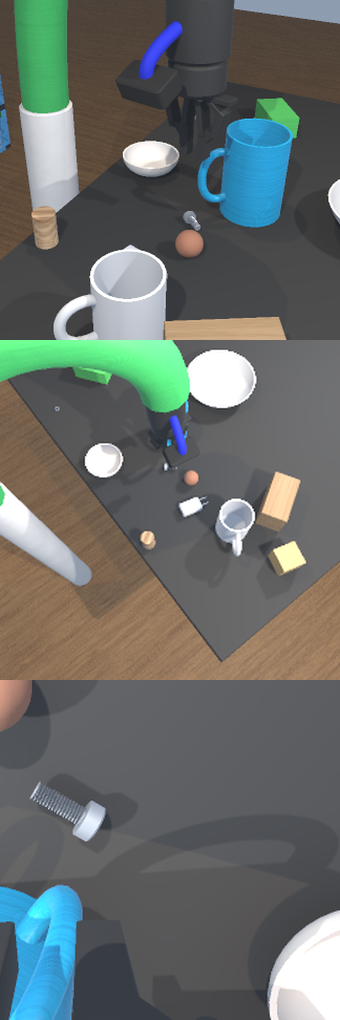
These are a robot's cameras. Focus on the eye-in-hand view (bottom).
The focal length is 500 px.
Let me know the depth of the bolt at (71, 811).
19 cm
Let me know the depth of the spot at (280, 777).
20 cm
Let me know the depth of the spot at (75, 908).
15 cm
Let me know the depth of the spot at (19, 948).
18 cm
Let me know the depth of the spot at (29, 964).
17 cm
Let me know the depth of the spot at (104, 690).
18 cm
